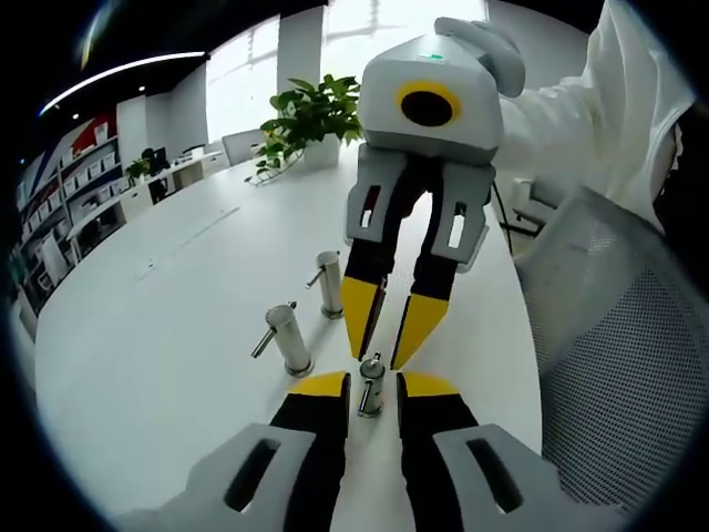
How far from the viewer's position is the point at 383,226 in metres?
0.127

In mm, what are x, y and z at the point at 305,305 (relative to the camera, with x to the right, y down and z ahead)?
(-68, 37, 241)

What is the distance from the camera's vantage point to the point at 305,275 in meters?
0.282

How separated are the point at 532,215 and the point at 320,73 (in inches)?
99.48

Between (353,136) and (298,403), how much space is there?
95.1 centimetres

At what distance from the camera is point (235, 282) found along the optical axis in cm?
26.8

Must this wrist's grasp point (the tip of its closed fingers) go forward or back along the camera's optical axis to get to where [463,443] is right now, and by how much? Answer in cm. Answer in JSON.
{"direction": "back", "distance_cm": 6.6}

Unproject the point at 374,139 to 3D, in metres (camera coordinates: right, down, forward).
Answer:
(0.003, -0.072, 0.115)

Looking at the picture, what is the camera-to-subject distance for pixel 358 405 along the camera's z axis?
0.156 meters

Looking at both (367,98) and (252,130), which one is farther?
(252,130)

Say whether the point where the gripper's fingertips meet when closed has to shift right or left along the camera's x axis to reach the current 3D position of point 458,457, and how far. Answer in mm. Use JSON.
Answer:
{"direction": "right", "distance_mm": 20}

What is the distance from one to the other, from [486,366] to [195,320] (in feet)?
1.010

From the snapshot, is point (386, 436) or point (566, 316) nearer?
point (386, 436)

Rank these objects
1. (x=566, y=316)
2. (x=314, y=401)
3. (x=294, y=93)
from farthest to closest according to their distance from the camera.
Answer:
(x=294, y=93)
(x=566, y=316)
(x=314, y=401)

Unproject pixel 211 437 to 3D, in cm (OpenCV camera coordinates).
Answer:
(-12.4, 13.0, 11.6)

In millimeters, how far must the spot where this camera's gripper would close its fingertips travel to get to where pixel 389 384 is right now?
66

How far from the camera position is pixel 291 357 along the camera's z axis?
0.529ft

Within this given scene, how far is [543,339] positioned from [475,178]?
215 millimetres

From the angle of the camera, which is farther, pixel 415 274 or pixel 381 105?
pixel 415 274

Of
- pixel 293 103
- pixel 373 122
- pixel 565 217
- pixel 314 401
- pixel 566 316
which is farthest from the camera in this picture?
pixel 293 103

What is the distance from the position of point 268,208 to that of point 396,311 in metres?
0.378

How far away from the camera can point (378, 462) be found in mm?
119

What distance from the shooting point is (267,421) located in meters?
0.138

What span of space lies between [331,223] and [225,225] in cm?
22.7

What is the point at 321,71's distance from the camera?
1.872 m

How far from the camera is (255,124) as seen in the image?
8.465ft

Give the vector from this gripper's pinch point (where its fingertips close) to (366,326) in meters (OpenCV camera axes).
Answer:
(-0.005, -0.028, 0.011)
